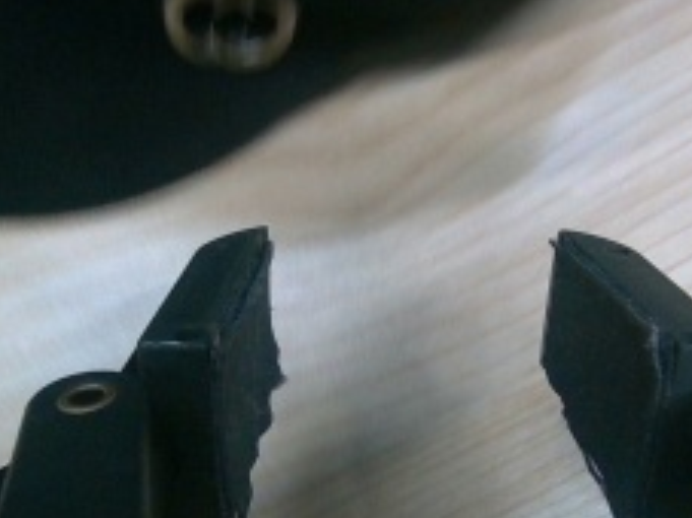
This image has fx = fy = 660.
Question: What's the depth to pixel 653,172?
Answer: About 175 mm.

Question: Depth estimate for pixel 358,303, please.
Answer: About 167 mm.

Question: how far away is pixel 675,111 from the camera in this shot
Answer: About 175 mm.

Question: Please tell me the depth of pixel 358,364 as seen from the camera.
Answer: About 167 mm.

